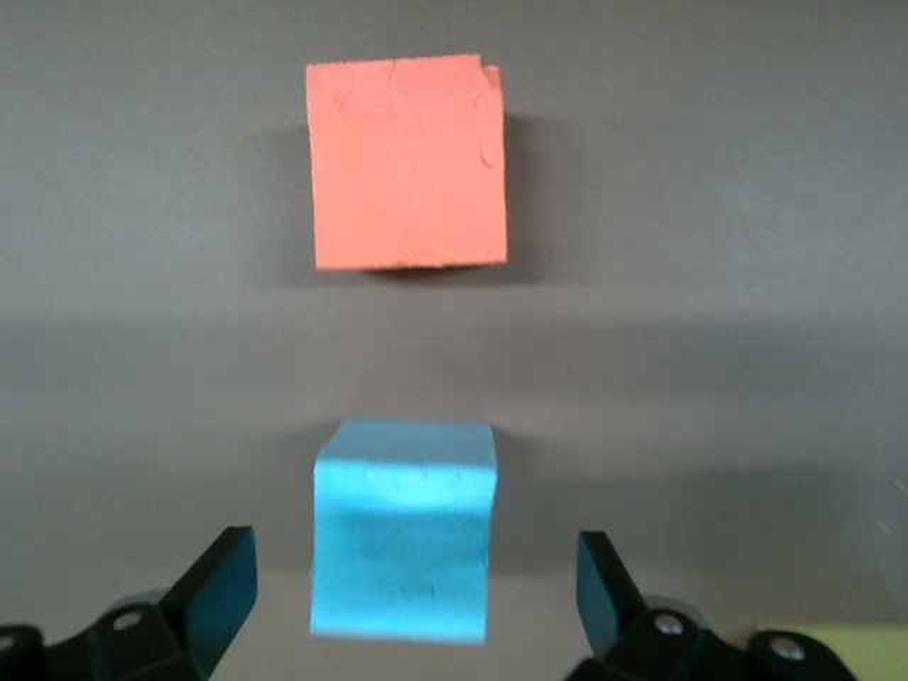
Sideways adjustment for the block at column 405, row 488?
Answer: Left by 0.6 centimeters.
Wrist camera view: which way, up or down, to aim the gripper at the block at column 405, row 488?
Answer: Up.
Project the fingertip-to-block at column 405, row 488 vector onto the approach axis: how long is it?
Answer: 1.5 centimeters.
